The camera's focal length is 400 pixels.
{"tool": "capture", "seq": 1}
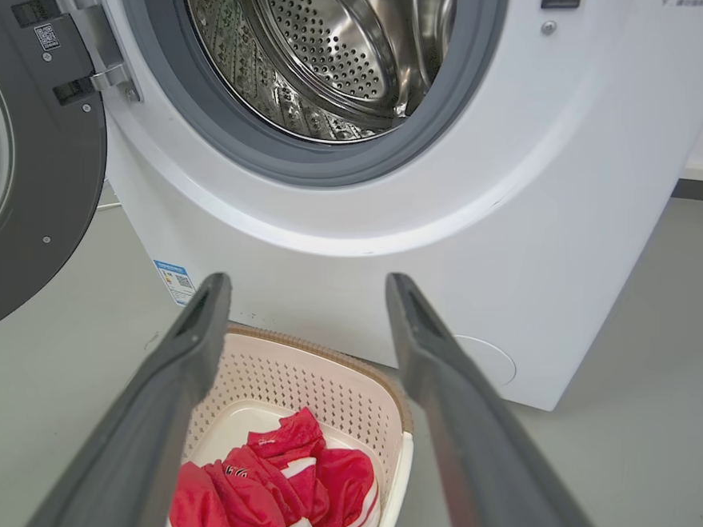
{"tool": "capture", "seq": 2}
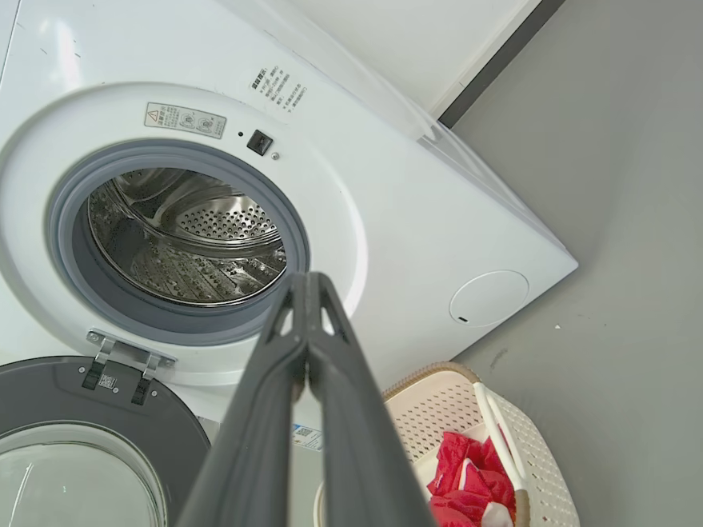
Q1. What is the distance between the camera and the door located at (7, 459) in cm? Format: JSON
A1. {"result_cm": 43.5}

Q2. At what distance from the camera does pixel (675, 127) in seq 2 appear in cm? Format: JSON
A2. {"result_cm": 60.2}

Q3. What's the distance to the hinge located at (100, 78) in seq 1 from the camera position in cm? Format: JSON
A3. {"result_cm": 38.7}

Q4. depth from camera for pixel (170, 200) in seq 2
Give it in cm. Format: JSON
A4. {"result_cm": 85.5}

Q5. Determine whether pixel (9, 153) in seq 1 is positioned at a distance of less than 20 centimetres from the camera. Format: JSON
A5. {"result": false}

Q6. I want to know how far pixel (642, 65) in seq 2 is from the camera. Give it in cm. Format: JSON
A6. {"result_cm": 68.6}

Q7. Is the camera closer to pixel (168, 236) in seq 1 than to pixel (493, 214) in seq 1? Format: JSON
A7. {"result": false}

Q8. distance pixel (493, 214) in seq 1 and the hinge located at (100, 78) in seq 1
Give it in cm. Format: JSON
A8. {"result_cm": 41.9}

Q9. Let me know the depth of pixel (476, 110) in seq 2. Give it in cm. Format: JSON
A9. {"result_cm": 100.5}

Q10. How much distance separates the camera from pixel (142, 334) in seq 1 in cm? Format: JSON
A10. {"result_cm": 69.7}

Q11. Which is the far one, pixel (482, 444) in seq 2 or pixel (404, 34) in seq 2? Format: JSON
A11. {"result": "pixel (404, 34) in seq 2"}

